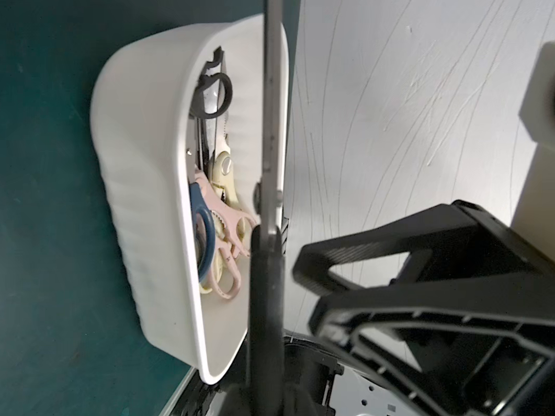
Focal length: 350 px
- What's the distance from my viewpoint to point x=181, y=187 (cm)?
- 16.4 cm
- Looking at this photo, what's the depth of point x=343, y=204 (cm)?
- 64.5 cm
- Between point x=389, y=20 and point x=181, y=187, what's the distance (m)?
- 0.479 m
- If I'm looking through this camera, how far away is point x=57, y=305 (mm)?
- 189 mm
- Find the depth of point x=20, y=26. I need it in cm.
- 14.1 cm
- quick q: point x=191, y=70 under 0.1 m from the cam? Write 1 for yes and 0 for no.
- 0
